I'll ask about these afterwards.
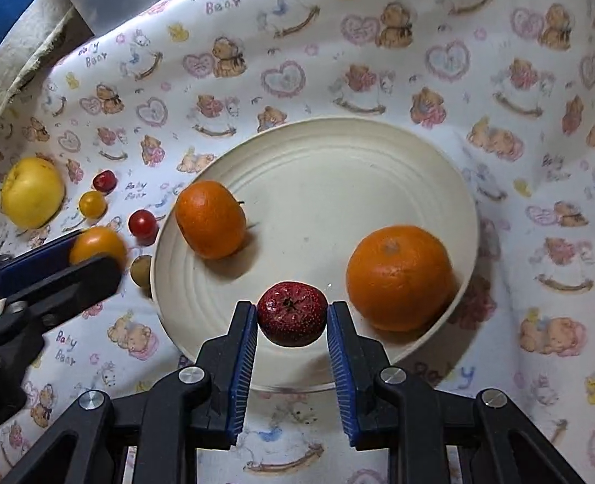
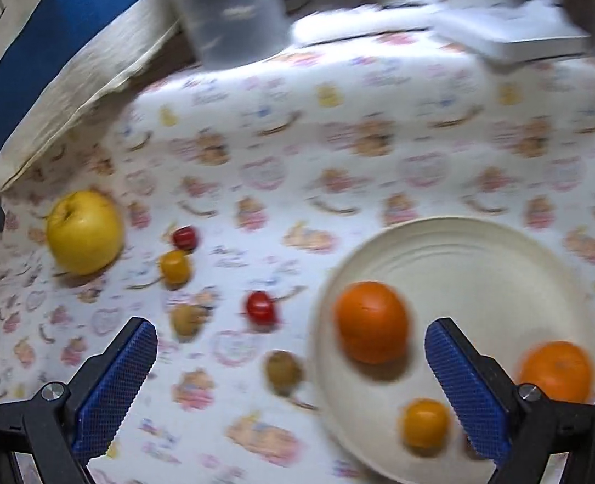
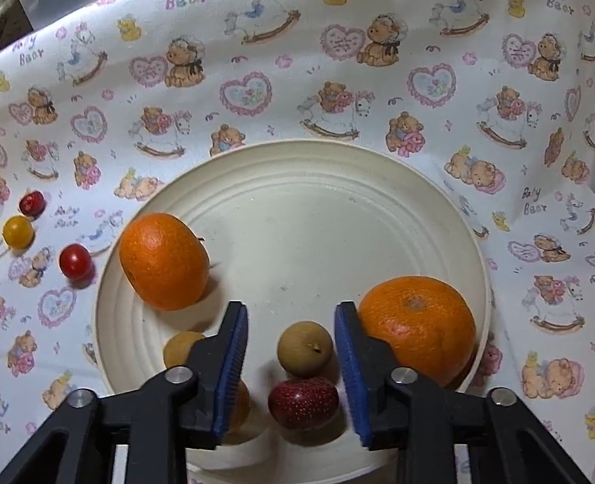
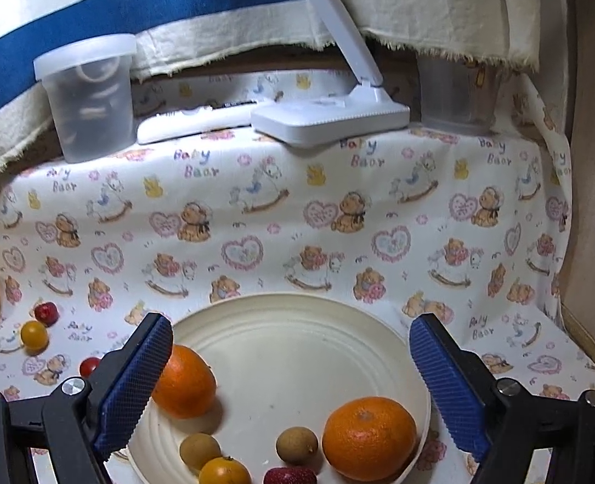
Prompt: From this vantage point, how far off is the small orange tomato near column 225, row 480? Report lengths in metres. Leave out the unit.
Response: 0.137

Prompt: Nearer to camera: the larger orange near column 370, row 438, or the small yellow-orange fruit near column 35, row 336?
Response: larger orange

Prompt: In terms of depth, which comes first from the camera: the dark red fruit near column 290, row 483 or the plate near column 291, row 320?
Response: dark red fruit

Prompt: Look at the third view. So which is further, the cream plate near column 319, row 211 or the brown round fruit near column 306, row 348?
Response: cream plate

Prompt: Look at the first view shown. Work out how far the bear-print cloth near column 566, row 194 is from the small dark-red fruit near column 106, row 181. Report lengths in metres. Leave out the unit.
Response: 0.434

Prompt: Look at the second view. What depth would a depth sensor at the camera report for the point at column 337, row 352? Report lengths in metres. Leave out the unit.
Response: 0.204

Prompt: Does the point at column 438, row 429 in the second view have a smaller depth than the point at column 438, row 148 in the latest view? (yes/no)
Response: yes

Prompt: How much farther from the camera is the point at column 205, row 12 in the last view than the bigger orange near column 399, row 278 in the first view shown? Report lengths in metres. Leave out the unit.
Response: 0.112

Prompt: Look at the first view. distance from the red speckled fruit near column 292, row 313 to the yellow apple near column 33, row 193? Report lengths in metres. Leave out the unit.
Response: 0.346

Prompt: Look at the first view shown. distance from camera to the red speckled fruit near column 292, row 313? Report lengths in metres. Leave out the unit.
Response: 0.124

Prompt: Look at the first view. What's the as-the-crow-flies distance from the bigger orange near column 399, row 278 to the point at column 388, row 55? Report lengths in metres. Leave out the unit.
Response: 0.179

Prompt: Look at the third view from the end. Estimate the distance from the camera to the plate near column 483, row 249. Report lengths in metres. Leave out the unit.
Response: 0.232

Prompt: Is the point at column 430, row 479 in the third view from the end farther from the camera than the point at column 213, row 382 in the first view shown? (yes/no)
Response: yes

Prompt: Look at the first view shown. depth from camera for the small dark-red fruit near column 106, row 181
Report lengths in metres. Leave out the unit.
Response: 0.310

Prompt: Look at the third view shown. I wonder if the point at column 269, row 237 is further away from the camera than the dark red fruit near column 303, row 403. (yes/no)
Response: yes

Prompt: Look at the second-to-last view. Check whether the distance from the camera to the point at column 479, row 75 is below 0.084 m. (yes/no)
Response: no

